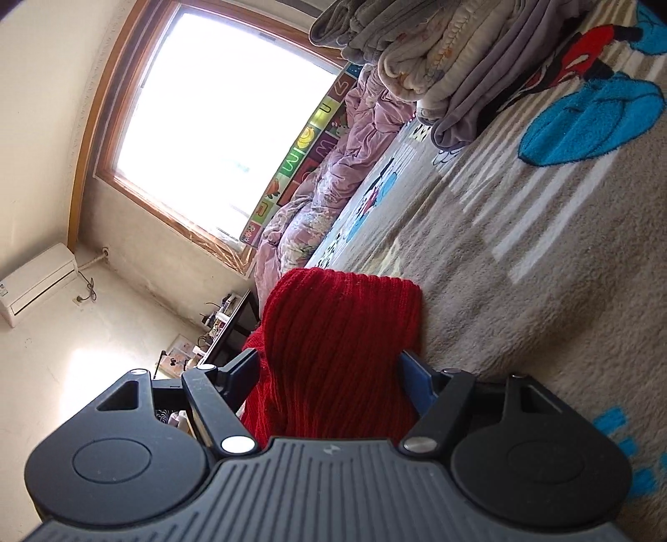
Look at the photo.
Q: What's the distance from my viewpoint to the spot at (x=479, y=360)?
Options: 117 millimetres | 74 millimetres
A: 117 millimetres
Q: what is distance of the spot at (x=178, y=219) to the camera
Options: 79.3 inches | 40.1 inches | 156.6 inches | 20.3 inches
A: 79.3 inches
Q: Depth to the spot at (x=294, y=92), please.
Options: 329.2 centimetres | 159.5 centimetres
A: 159.5 centimetres
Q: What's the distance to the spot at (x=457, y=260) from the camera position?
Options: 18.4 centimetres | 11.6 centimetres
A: 18.4 centimetres
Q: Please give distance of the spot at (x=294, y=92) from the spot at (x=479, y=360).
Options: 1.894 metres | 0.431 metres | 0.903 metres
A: 1.894 metres
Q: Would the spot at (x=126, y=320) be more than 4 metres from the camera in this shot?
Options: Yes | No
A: No
